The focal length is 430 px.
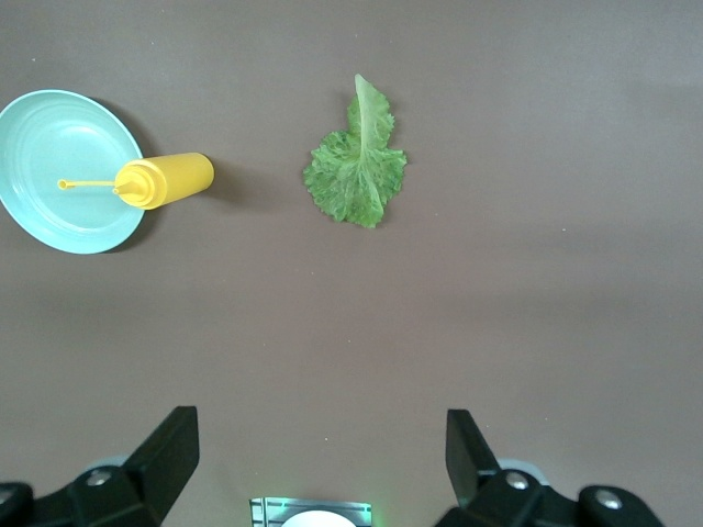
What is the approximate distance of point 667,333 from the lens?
569mm

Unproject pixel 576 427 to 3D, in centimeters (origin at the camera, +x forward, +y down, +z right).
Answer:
(61.9, 23.8, 32.6)

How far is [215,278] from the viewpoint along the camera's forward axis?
1.894 ft

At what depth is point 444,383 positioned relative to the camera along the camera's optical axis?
1.995 feet

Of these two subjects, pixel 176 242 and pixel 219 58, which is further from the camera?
pixel 176 242

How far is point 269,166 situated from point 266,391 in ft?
1.068

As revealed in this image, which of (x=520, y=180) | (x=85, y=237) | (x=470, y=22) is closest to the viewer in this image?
(x=470, y=22)

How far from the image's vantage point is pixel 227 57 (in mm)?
494

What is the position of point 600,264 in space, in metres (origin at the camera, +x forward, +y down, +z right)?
(0.545, -0.002, 0.318)

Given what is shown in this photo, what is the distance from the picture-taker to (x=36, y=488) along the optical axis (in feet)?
2.288

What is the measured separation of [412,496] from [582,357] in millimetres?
340

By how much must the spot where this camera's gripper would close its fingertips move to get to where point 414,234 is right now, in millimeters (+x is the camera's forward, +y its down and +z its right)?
(382, -100, 88)

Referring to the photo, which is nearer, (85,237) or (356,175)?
(356,175)

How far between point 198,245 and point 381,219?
0.246 metres

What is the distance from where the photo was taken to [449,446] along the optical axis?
0.144 metres

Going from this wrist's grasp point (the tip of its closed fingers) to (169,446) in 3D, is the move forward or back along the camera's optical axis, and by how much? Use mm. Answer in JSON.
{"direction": "back", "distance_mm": 37}

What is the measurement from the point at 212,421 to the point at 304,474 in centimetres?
16.9

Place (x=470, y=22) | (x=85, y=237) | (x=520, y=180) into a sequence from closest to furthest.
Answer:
(x=470, y=22) → (x=520, y=180) → (x=85, y=237)

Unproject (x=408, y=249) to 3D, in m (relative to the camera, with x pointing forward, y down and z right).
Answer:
(0.552, -0.021, 0.070)

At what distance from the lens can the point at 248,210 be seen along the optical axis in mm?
547

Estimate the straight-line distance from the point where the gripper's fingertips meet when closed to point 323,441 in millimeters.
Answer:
529

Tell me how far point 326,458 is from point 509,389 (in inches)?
11.64

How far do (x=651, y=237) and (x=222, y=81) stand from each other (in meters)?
0.564

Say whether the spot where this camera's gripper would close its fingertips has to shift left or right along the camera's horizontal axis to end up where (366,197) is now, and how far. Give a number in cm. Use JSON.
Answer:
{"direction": "right", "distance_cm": 2.6}

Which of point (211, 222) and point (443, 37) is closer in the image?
point (443, 37)

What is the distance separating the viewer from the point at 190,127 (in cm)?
52.0

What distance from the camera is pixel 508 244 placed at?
54.4cm
